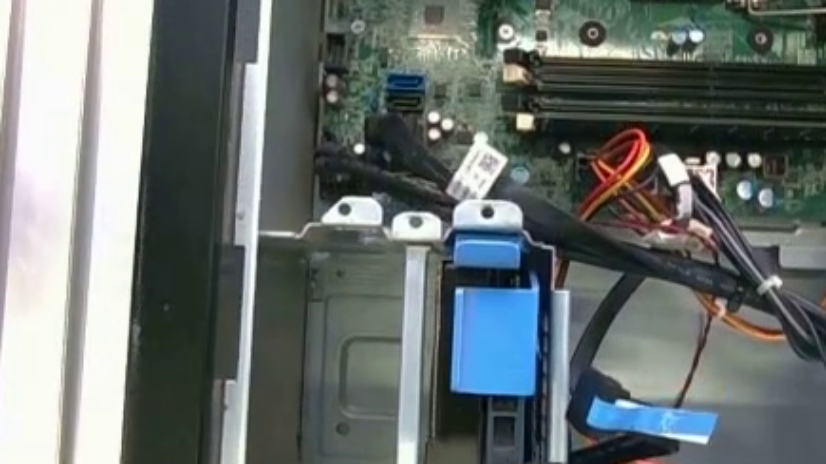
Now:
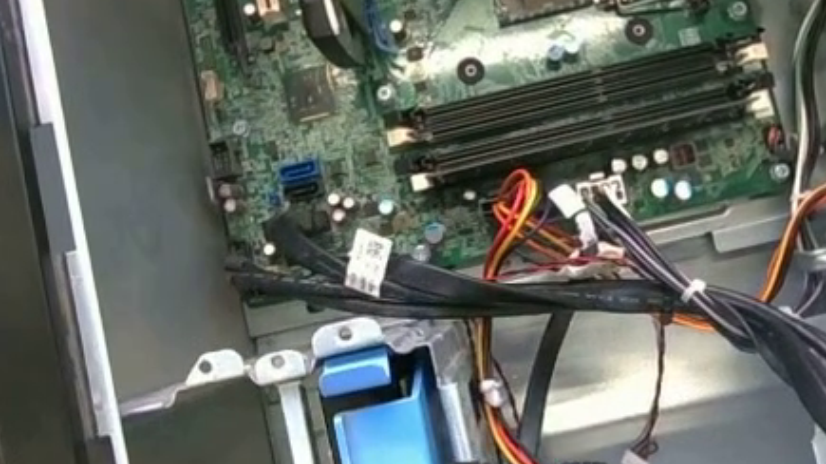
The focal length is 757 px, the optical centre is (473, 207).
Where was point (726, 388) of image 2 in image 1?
[746, 398]
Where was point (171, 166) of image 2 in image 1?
[298, 39]
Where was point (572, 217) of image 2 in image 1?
[675, 186]
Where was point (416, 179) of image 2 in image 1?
[522, 118]
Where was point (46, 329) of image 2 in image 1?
[215, 128]
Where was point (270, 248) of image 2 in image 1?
[360, 147]
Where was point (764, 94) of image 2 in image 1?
out of view
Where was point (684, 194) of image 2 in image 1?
[766, 203]
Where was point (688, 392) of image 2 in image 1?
[711, 392]
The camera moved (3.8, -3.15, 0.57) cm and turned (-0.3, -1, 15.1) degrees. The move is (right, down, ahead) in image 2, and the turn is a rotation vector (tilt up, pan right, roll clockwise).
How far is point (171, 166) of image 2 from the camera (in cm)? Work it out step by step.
Match in image 1: (298, 39)
Lens distortion: small
With the camera's turn undone = (298, 39) rotated by (0.3, 1, -15.1) degrees = (274, 85)
Disparity in x = 274 − 171 = 103 px
Pixels from centre = 274 − 473 = -199 px
Depth = (focal length × move right − pixels from centre × move ahead) ÷ disparity = (757 × 3.8 − (-199) × 0.57) ÷ 103 = (2876.6 − (-113.43)) ÷ 103 = 2990.03 ÷ 103 = 29.0 cm
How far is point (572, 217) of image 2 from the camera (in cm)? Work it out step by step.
Match in image 1: (675, 186)
Lens distortion: small
With the camera's turn undone = (675, 186) rotated by (0.3, 1, -15.1) degrees = (676, 128)
Disparity in x = 676 − 572 = 104 px
Pixels from centre = 676 − 473 = 203 px
Depth = (focal length × move right − pixels from centre × move ahead) ÷ disparity = (757 × 3.8 − 203 × 0.57) ÷ 104 = (2876.6 − 115.71) ÷ 104 = 2760.89 ÷ 104 = 26.5 cm
